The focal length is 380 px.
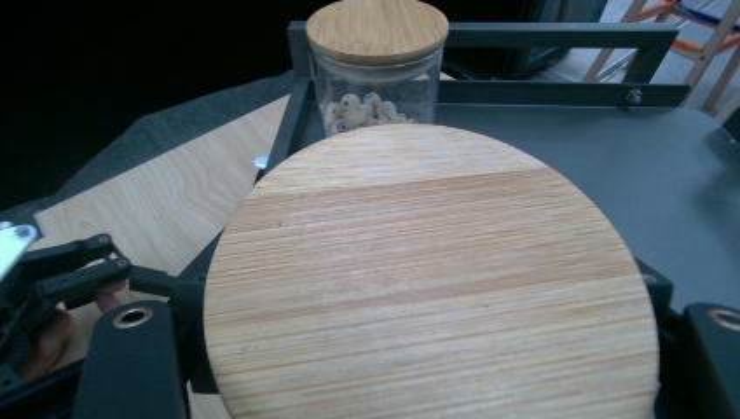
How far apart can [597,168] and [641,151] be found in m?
0.04

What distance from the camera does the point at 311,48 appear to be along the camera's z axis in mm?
168

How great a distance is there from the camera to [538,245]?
0.07 m

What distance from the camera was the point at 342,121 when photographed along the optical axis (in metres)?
0.18

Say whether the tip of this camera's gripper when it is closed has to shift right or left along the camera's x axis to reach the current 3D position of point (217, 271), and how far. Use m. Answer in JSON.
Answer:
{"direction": "left", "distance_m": 0.035}

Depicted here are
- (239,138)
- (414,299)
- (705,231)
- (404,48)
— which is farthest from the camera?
(239,138)

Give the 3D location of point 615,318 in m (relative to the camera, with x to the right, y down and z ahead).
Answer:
(0.040, 0.018, 0.062)

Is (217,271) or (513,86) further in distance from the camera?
(513,86)

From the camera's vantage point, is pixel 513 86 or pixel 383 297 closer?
pixel 383 297

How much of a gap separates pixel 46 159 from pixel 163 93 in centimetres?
39.1

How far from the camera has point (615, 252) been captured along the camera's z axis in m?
0.07

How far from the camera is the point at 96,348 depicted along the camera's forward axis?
61mm

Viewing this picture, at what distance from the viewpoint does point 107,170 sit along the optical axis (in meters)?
1.29

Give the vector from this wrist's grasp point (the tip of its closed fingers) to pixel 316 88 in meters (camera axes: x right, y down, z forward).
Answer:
(-0.035, -0.069, 0.075)

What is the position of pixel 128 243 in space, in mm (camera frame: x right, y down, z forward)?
(-227, 31, 356)

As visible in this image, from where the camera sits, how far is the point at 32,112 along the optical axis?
1.02 meters

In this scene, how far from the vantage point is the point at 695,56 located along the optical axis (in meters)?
1.23

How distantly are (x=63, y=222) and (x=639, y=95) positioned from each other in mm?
511

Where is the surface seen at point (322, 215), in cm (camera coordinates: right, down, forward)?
(-0.9, 0.1, 7.3)

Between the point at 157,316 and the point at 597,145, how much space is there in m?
0.26

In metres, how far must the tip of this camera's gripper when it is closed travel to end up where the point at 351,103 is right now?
0.09

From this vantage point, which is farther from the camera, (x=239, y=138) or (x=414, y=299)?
(x=239, y=138)

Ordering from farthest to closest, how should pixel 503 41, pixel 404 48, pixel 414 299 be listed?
pixel 503 41 → pixel 404 48 → pixel 414 299

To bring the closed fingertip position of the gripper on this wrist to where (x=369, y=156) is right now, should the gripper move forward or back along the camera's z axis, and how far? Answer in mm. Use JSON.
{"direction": "back", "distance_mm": 31}

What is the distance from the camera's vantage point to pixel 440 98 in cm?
27.5

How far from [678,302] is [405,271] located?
171 millimetres

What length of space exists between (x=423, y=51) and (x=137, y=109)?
4.511ft
